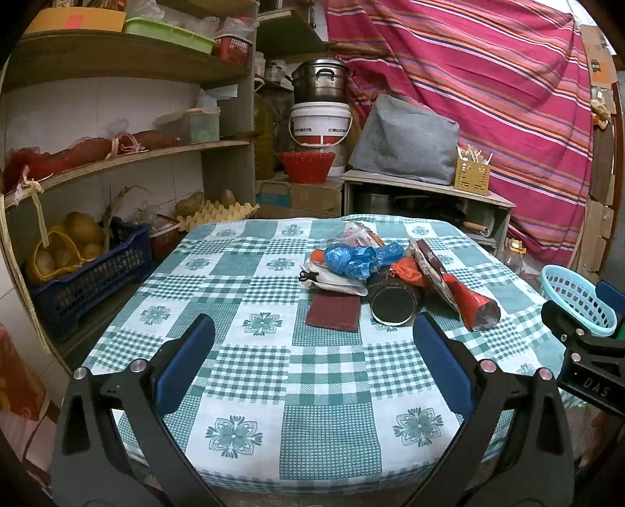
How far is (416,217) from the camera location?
1038 mm

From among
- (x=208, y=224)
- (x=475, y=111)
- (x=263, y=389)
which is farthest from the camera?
(x=475, y=111)

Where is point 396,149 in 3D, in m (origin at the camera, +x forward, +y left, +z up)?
(0.924, -0.357, 0.419)

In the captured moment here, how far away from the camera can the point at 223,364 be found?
0.716 ft

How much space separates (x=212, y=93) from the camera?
763mm

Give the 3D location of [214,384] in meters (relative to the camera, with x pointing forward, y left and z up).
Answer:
(0.194, 0.095, -0.133)

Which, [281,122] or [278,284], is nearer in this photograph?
[278,284]

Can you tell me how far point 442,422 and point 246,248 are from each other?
43.4 centimetres

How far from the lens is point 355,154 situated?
108.6 cm

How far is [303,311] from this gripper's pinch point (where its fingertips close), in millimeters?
181

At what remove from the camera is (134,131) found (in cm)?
54.8

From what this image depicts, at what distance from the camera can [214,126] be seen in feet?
2.284

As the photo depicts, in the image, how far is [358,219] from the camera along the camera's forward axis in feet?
1.921

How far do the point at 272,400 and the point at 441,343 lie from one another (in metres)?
0.169

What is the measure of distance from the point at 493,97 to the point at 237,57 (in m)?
1.266

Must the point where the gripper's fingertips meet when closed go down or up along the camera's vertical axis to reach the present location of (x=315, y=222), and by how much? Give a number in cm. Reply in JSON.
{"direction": "up", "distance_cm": 9.6}

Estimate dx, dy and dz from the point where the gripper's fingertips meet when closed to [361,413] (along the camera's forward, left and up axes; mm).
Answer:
(40, -43, -109)

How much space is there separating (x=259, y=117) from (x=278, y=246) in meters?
0.729

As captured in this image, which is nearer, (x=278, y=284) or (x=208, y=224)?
(x=278, y=284)

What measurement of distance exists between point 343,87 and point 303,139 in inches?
13.21

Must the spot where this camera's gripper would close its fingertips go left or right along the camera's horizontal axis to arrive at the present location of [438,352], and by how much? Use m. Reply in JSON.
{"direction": "right", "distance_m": 0.051}

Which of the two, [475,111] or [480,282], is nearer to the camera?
[480,282]

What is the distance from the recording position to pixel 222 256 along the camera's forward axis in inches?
17.35

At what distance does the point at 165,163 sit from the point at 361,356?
890 millimetres

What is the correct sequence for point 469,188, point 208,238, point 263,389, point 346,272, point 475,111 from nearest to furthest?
1. point 263,389
2. point 346,272
3. point 208,238
4. point 469,188
5. point 475,111

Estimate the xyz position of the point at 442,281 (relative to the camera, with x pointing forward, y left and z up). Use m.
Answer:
(0.273, -0.165, -0.042)

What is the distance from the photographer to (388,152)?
96.7cm
